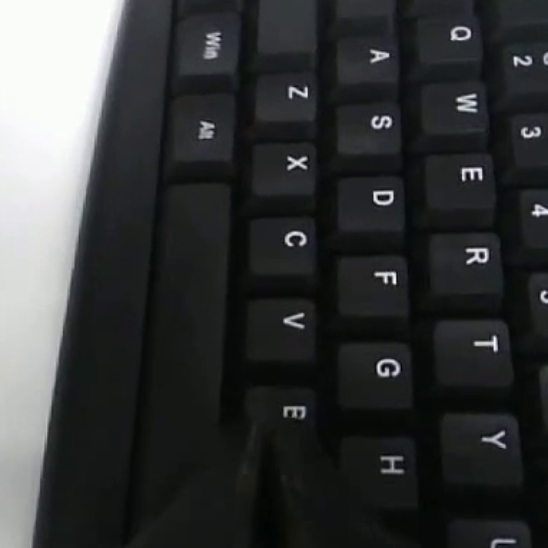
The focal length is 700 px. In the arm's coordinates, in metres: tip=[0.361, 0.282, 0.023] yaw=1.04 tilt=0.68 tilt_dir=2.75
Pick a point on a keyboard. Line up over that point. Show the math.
Keyboard: pixel (408, 219)
Spot straight below the gripper: (272, 509)
Gap right in the picture ≈ 0.029 m
Gap up in the picture ≈ 0.062 m
Picture right, in the arm's axes = (cos(yaw), sin(yaw)) = (cos(1.04), sin(1.04)) = (0.506, 0.862)
Picture up, in the arm's axes = (-sin(yaw), cos(yaw)) = (-0.862, 0.506)
Move = gap right × picture right + gap up × picture up = 0.029 × (0.506, 0.862) + 0.062 × (-0.862, 0.506) = (-0.039, 0.056) m
New position = tip + move = (0.361, 0.282) + (-0.039, 0.056) = (0.322, 0.338) m
Length of the move = √((-0.039)² + 0.056²) = 0.068 m
Lined up before moving (within 0.02 m)? 0.068 ≥ 0.02, so no
